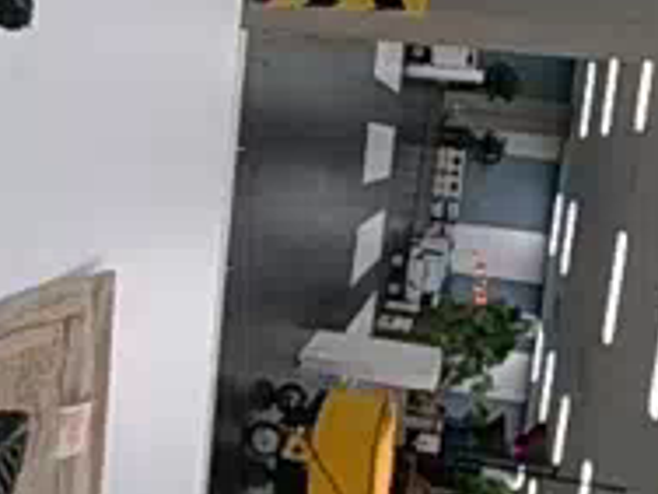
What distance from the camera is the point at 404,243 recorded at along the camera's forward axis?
1070.9 cm

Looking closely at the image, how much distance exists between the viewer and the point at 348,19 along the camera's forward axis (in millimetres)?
2322

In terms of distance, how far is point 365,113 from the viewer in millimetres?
6383

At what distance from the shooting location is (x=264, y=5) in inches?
86.74

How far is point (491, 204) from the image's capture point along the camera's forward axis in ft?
43.349

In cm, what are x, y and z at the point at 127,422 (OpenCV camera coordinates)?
(-12.4, 10.7, 47.1)

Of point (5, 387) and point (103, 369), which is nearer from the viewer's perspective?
point (5, 387)

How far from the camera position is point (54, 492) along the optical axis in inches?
14.83

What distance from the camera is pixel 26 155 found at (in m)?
0.336

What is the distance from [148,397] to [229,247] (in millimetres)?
2807

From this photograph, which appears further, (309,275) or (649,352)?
(649,352)

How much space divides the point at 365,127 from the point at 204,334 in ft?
19.709

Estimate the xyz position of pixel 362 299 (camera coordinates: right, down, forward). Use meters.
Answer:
(0.326, 0.508, 7.472)

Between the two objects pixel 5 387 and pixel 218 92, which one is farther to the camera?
pixel 218 92

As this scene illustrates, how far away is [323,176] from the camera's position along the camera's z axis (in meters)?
5.003

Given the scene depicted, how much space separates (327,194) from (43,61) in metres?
4.839

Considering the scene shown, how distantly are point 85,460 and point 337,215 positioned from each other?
526.9 cm

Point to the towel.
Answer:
(64,359)
